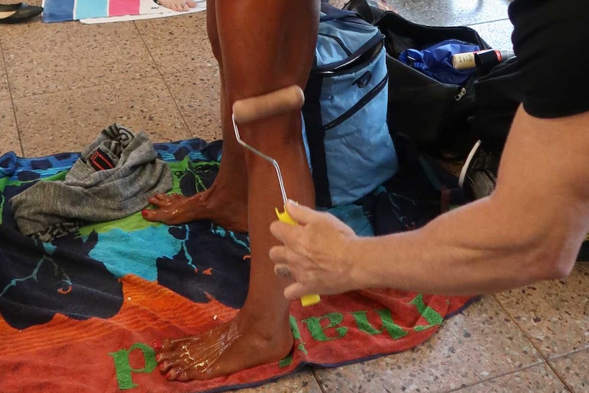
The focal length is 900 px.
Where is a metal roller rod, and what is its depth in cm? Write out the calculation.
Position in the image: (263, 156)
Edge pixels: (231, 115), (288, 199)
Span in pixels = sqrt((288 - 231)**2 + (199 - 115)**2) = 102 px
True span ~ 14.5 cm
Distance from the camera = focal length * true span / span in pixels = 900 * 14.5 / 102 = 127.9 cm
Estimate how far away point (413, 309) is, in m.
1.642
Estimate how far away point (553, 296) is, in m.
1.705
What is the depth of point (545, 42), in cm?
92.2
